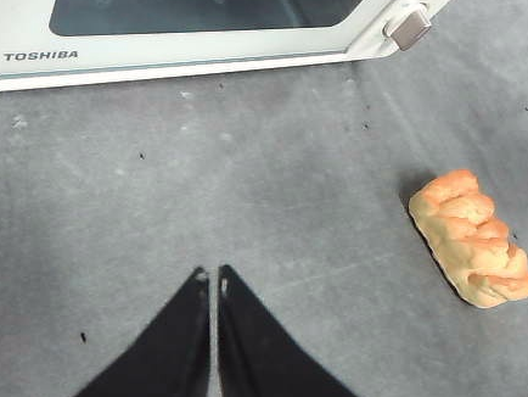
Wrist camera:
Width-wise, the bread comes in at 5.8 cm.
